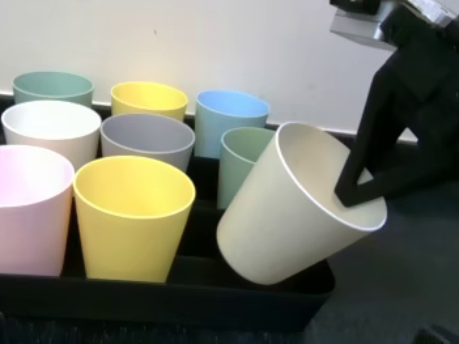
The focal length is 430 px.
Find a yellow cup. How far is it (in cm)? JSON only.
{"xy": [132, 219], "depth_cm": 23.3}
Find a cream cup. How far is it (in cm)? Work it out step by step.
Position in the image: (290, 211)
Edge pixels: (256, 161), (324, 257)
Size in pixels = sqrt((324 - 256)^2 + (257 - 161)^2) = 118 px
True size ≈ 6.6 cm
Depth = focal length * true size / size in pixels = 430 * 6.6 / 118 = 24.1 cm
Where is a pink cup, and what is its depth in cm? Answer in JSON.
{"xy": [11, 212], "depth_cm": 22.8}
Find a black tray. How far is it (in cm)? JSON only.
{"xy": [126, 298], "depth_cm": 26.4}
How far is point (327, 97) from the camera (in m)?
0.474
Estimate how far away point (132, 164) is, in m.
0.289
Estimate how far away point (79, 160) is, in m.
0.324
